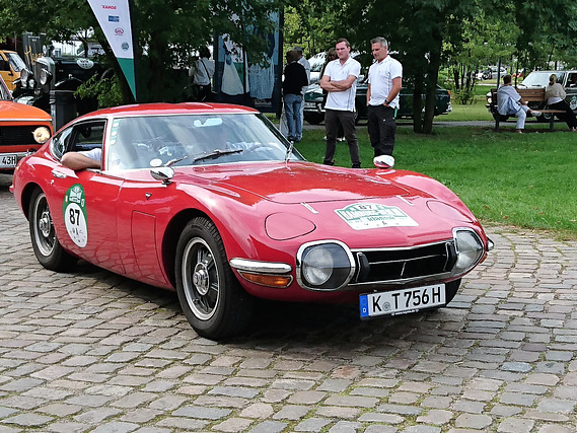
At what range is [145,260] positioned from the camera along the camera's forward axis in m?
5.50

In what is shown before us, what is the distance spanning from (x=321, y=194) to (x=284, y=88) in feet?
38.0

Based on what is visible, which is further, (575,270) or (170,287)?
(575,270)

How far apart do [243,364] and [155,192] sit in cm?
131

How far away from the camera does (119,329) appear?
5346 millimetres

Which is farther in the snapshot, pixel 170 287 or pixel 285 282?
pixel 170 287

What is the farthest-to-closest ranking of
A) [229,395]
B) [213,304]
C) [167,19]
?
[167,19] > [213,304] > [229,395]

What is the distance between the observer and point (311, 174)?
566 cm

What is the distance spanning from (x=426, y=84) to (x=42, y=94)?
8973mm

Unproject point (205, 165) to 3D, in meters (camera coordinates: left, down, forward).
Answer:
(0.54, -0.33, 5.80)

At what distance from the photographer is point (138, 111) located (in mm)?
6241

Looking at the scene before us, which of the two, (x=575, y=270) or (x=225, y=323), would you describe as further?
(x=575, y=270)

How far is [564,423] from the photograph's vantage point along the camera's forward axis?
12.4ft

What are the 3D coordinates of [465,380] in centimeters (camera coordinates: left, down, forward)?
(-86, 80, 433)

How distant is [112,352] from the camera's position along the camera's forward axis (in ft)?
16.0

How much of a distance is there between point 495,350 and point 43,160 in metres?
3.92

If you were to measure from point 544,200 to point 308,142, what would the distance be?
866 centimetres

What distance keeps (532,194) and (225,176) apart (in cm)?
652

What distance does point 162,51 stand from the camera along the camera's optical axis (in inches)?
687

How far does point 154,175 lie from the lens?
539cm

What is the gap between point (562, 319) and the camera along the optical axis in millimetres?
5501

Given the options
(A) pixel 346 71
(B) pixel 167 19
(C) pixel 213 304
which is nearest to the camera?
(C) pixel 213 304

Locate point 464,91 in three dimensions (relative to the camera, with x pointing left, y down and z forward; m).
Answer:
(-8.93, -6.32, 45.05)
